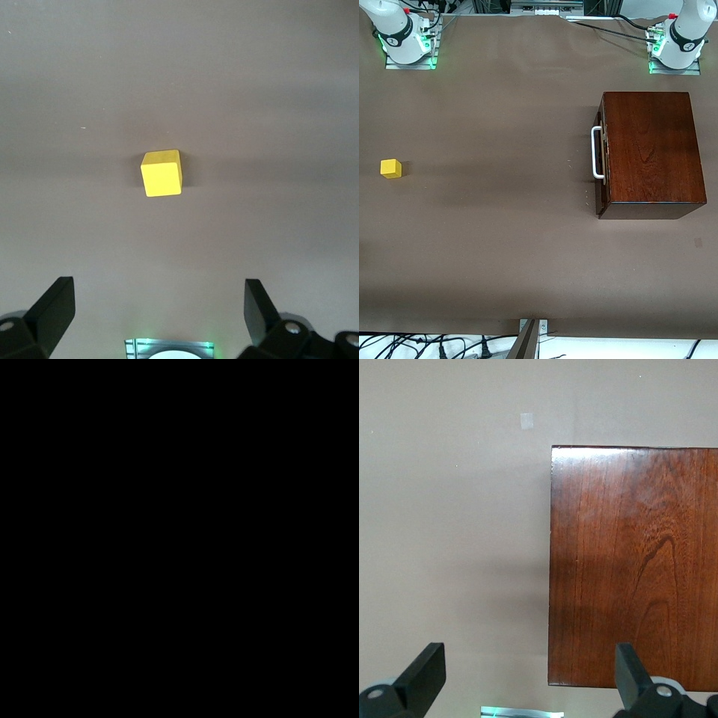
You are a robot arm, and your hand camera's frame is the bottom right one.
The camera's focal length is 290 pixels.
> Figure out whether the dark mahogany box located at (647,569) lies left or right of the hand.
The answer is right.
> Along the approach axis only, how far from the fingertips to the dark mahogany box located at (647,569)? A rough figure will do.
23cm from the fingertips.
